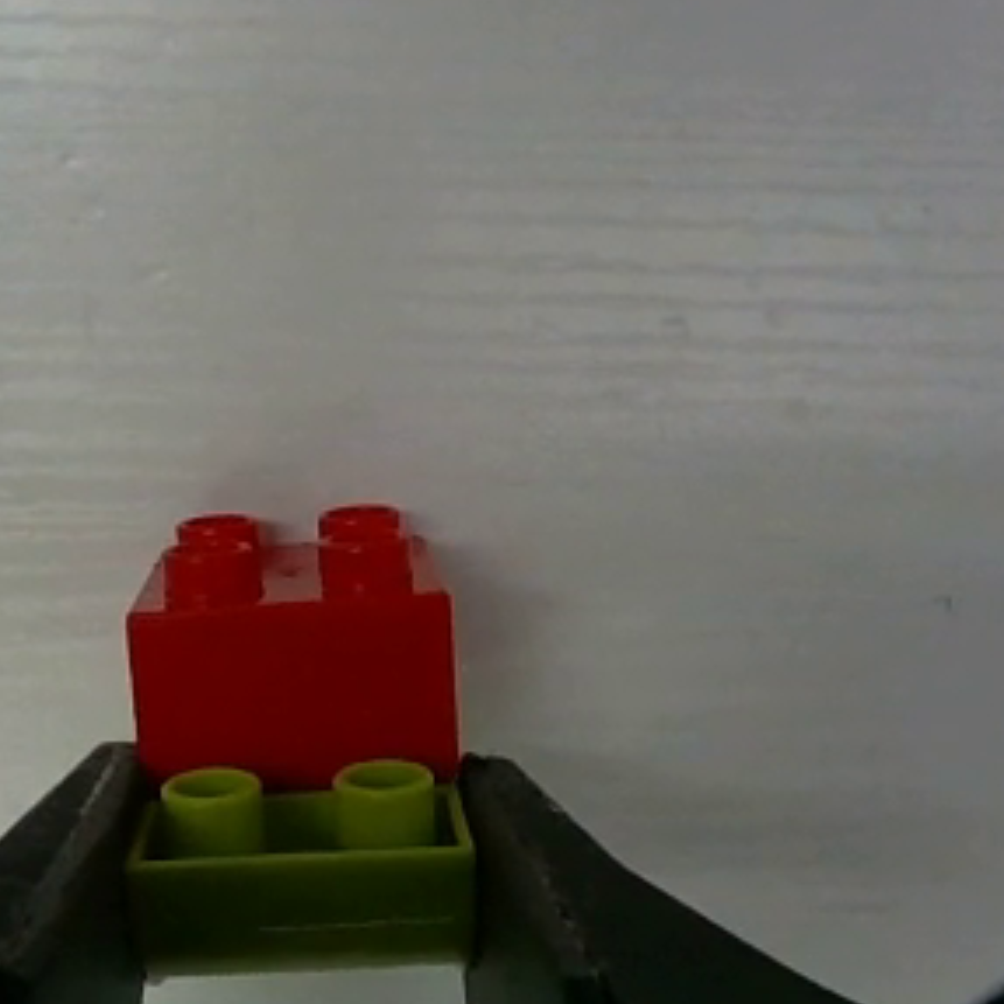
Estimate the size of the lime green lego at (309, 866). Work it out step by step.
Physical size ≈ 3.0 cm
Edge pixels: (131, 877), (473, 857)
Size in the image = √((473 − 131)² + (877 − 857)²) = 343 px
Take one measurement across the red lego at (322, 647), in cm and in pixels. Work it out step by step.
Physical size ≈ 3.1 cm
Edge pixels: (132, 661), (453, 639)
Size in the image = √((453 − 132)² + (661 − 639)²) = 322 px
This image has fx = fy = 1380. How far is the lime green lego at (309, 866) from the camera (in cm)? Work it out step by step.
Distance = focal length × physical size / size in the image = 1380 × 3.0 / 343 = 12.1 cm
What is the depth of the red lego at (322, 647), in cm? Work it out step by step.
Distance = focal length × physical size / size in the image = 1380 × 3.1 / 322 = 13.3 cm
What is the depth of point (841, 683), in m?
0.164
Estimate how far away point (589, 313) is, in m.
0.155
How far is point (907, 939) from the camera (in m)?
0.171
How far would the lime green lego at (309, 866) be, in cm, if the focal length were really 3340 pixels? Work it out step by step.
Distance = focal length × physical size / size in the image = 3340 × 3.0 / 343 = 29.2 cm
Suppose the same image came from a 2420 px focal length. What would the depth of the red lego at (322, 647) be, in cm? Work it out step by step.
Distance = focal length × physical size / size in the image = 2420 × 3.1 / 322 = 23.3 cm
